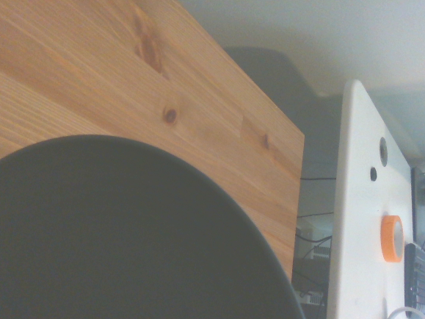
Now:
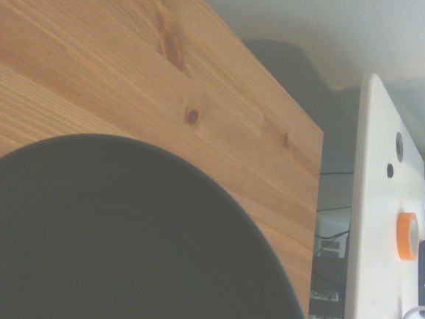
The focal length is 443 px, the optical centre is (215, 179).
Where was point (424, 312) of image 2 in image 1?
[410, 313]
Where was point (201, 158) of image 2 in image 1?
[179, 156]
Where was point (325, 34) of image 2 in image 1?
[309, 42]
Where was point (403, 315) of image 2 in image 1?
[388, 316]
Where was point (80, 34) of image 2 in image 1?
[58, 35]
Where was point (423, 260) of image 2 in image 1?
[409, 263]
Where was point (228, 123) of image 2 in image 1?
[207, 123]
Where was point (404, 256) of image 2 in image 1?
[389, 258]
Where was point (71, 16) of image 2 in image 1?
[50, 19]
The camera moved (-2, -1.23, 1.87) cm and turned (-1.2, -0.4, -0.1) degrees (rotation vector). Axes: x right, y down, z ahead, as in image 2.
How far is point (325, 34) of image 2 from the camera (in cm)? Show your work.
In image 1: (309, 42)
Lens distortion: small
Corrected for the turn = (309, 42) rotated by (1.2, 0.4, 0.1) degrees = (313, 32)
Disparity in x = 313 − 325 = -12 px
Pixels from centre = 313 − 215 = 98 px
Depth = (focal length × move right − pixels from centre × move ahead) / disparity = (443 × (-2) − 98 × 1.87) / (-12) = (-886 − 183.26) / (-12) = -1069.26 / (-12) = 89.1 cm
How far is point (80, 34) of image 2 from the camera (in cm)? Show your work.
In image 1: (58, 35)
Lens distortion: small
Corrected for the turn = (58, 35) rotated by (1.2, 0.4, 0.1) degrees = (61, 25)
Disparity in x = 61 − 80 = -19 px
Pixels from centre = 61 − 215 = -154 px
Depth = (focal length × move right − pixels from centre × move ahead) / disparity = (443 × (-2) − (-154) × 1.87) / (-19) = (-886 − (-287.98)) / (-19) = -598.02 / (-19) = 31.5 cm
